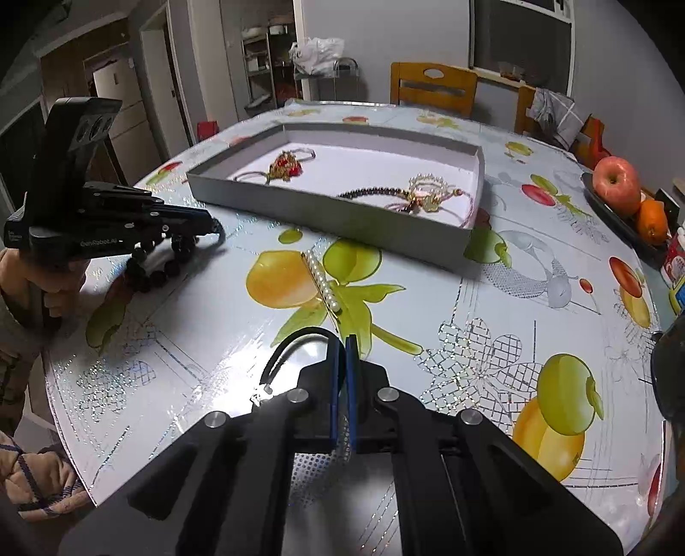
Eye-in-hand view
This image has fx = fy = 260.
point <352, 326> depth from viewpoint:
0.149 m
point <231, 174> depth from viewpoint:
0.307 m
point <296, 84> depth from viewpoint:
2.062 m
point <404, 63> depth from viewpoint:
0.893 m
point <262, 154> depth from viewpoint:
0.346 m
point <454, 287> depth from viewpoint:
0.164 m
